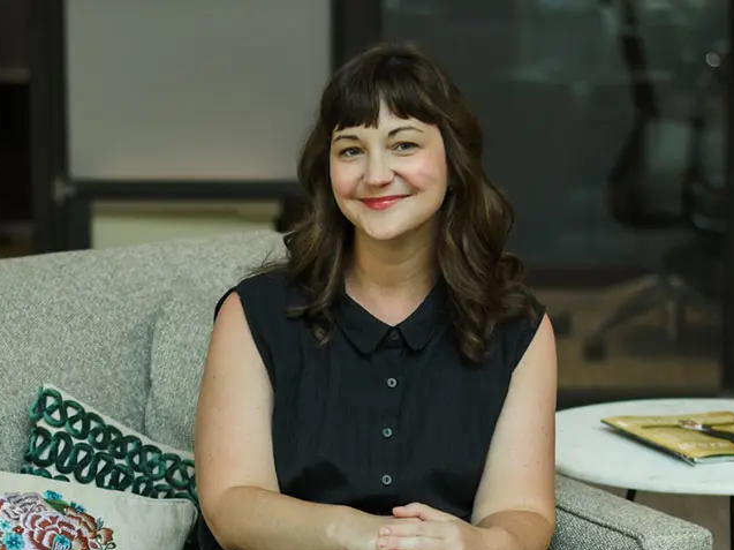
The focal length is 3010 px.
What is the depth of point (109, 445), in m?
3.733
